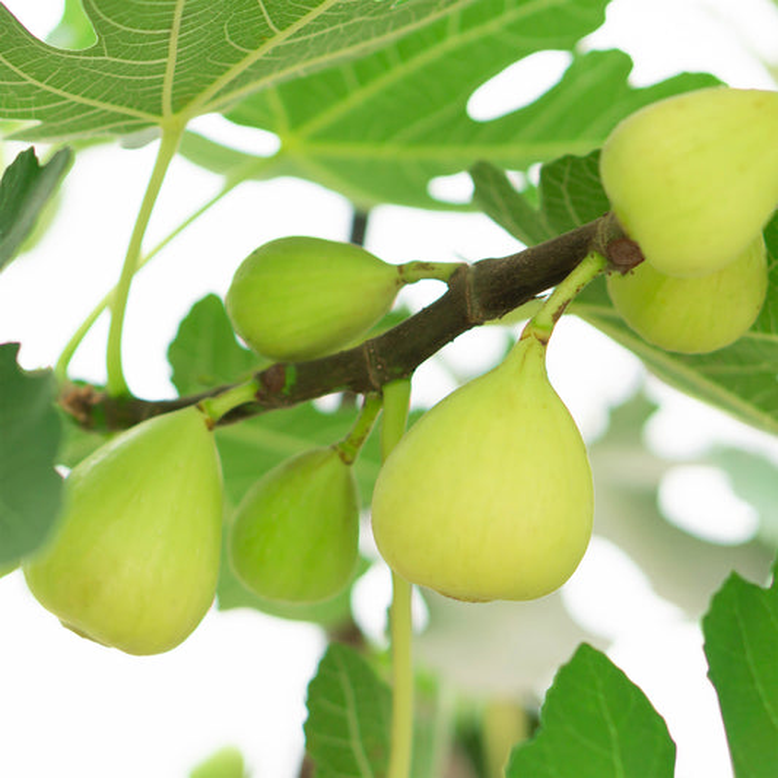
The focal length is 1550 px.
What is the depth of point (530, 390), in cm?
31.2
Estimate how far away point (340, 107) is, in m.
0.47
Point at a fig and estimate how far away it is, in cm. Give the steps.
Location: (489, 489)
Edge pixels: (440, 591), (545, 349)
Size in the image = sqrt((545 - 440)^2 + (591 - 349)^2) = 264 px
Real size ≈ 5.2 cm
Distance from the camera = focal length * real size / size in the image = 1550 * 5.2 / 264 = 30.5 cm
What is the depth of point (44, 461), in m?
0.28
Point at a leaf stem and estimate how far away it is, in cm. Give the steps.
Location: (132, 263)
Edge pixels: (108, 391), (167, 129)
Size in the image = sqrt((167 - 108)^2 + (391 - 129)^2) = 269 px
Real size ≈ 7.0 cm
Distance from the camera = focal length * real size / size in the image = 1550 * 7.0 / 269 = 40.3 cm
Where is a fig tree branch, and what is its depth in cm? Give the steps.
Location: (393, 345)
Edge pixels: (82, 424), (634, 244)
Size in the image = sqrt((634 - 82)^2 + (424 - 244)^2) = 581 px
Real size ≈ 12.6 cm
Distance from the camera = focal length * real size / size in the image = 1550 * 12.6 / 581 = 33.6 cm
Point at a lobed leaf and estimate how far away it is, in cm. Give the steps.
Location: (437, 105)
Edge pixels: (191, 158), (713, 79)
Size in the image = sqrt((713 - 191)^2 + (158 - 79)^2) = 528 px
Real size ≈ 15.9 cm
Distance from the camera = focal length * real size / size in the image = 1550 * 15.9 / 528 = 46.7 cm
